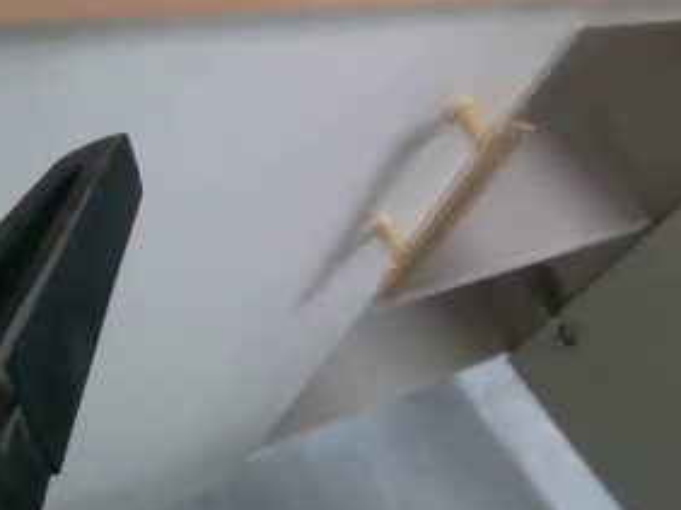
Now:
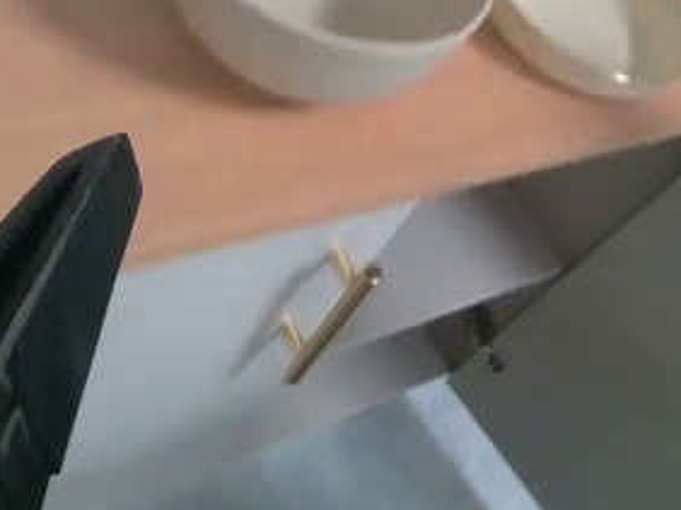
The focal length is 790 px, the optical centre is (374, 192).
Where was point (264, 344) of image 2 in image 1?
[352, 251]
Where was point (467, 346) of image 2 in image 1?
[533, 318]
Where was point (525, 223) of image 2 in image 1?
[606, 167]
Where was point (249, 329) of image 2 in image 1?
[341, 218]
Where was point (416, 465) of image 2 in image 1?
[469, 457]
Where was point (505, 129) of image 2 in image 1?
out of view
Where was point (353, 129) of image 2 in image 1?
out of view
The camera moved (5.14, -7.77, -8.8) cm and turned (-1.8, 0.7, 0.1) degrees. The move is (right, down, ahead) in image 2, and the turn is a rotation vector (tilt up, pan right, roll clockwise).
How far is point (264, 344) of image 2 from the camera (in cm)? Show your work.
Match in image 1: (352, 251)
Lens distortion: small
Corrected for the turn = (352, 251) rotated by (1.8, -0.7, -0.1) degrees = (342, 226)
Parallax in y = 226 - 344 = -118 px
Pixels from centre = 226 - 192 = 34 px
Depth = (focal length * move down - pixels from centre * move ahead) / parallax = (790 * (-7.77) - 34 * (-8.8)) / (-118) = (-6138.3 - (-299.2)) / (-118) = -5839.1 / (-118) = 49.5 cm
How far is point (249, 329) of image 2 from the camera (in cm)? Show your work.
Match in image 1: (341, 218)
Lens distortion: small
Corrected for the turn = (341, 218) rotated by (1.8, -0.7, -0.1) degrees = (331, 193)
Parallax in y = 193 - 329 = -136 px
Pixels from centre = 193 - 192 = 1 px
Depth = (focal length * move down - pixels from centre * move ahead) / parallax = (790 * (-7.77) - 1 * (-8.8)) / (-136) = (-6138.3 - (-8.8)) / (-136) = -6129.5 / (-136) = 45.1 cm
